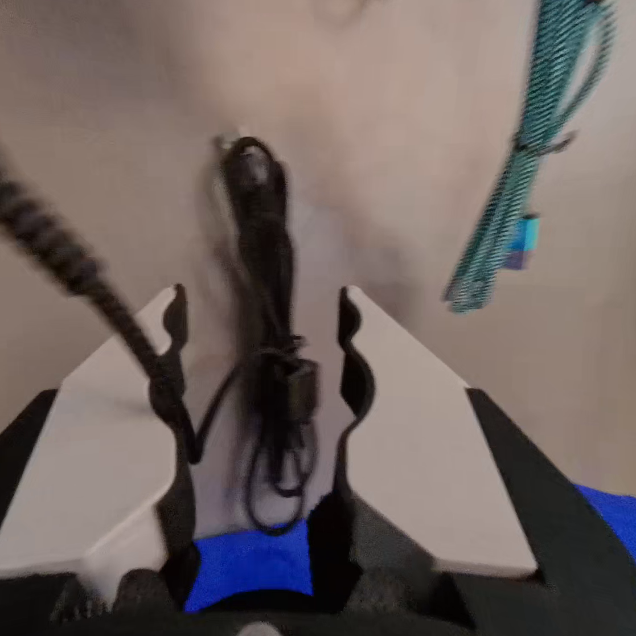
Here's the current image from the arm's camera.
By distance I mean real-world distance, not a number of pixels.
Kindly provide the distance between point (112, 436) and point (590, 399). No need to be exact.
About 364 mm apart.
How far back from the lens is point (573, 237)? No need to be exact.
Looks like 335 mm.
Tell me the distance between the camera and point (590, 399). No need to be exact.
Roughly 356 mm.
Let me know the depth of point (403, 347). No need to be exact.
Roughly 107 mm from the viewpoint.
